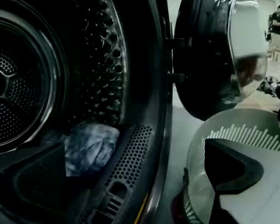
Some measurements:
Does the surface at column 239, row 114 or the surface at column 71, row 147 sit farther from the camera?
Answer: Probably the surface at column 239, row 114.
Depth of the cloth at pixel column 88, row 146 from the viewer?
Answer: The cloth at pixel column 88, row 146 sits about 23.9 centimeters away.
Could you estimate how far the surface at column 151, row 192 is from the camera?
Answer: 21.9 centimeters, roughly.
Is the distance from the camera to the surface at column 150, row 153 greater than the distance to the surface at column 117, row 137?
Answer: no
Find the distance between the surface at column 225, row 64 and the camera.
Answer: Close to 18.2 centimeters.
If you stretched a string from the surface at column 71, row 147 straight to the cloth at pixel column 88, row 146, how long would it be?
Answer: Looks like 4.7 centimeters.
